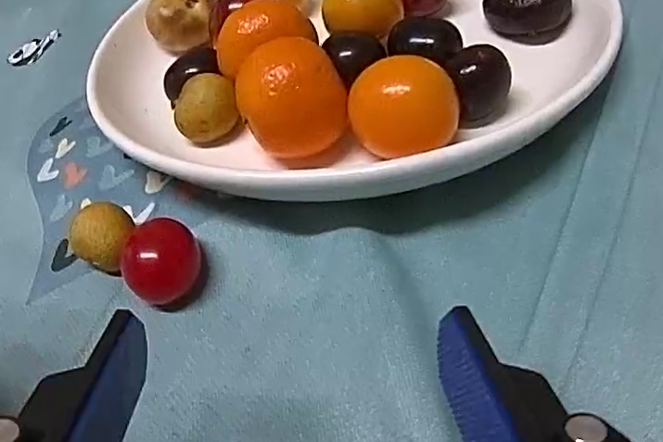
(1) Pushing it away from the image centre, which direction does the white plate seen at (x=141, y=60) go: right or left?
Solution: Left
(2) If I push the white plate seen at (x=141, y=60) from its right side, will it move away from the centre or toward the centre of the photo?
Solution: Away from the centre
